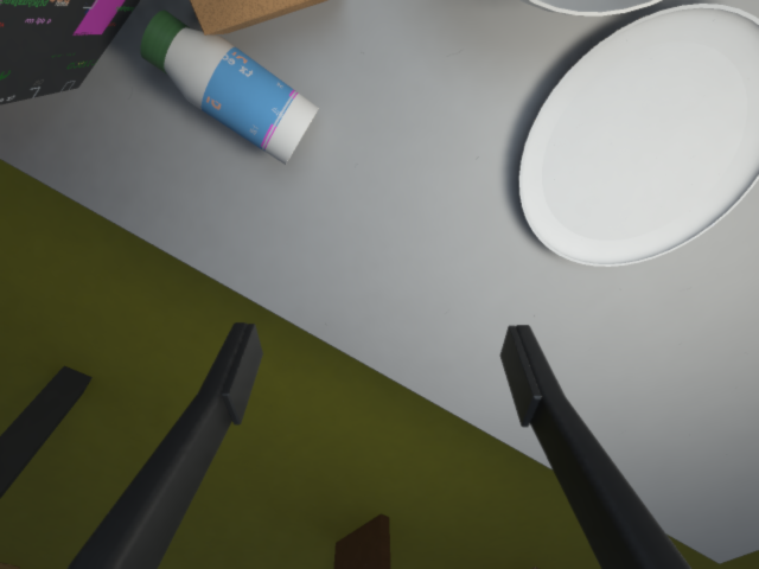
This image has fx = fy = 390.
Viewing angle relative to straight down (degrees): 34
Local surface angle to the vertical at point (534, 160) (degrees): 73
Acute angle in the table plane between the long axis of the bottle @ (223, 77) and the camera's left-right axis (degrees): 36
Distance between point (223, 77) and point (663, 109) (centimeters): 28.8
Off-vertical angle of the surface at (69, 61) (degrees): 0
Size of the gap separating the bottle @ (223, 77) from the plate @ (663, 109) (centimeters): 14.3
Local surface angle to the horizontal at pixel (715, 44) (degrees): 12
